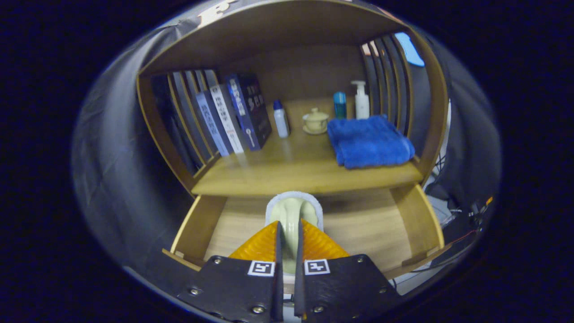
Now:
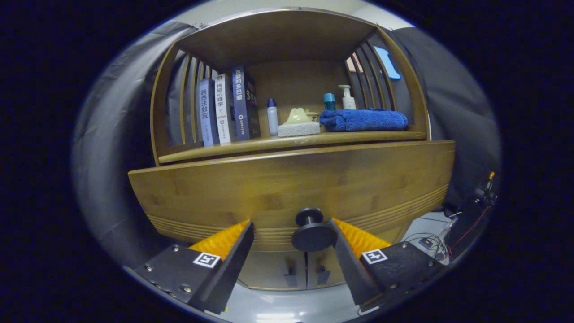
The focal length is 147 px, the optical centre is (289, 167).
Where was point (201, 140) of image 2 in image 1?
[217, 152]
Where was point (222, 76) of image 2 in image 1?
[217, 88]
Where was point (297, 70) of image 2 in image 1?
[302, 57]
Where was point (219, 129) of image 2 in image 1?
[231, 142]
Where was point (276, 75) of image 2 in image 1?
[279, 65]
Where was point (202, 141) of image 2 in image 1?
[218, 153]
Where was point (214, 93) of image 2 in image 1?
[215, 107]
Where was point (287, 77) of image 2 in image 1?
[292, 68]
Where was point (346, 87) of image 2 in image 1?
[360, 84]
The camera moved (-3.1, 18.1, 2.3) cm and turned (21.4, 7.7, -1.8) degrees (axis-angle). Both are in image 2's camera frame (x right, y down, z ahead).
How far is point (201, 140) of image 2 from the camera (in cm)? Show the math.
In image 1: (217, 152)
Lens distortion: too large to triangulate
Depth by eye ≈ 37.2 cm
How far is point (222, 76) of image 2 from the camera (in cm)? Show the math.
In image 1: (217, 88)
Lens distortion: too large to triangulate
Depth by eye ≈ 31.8 cm
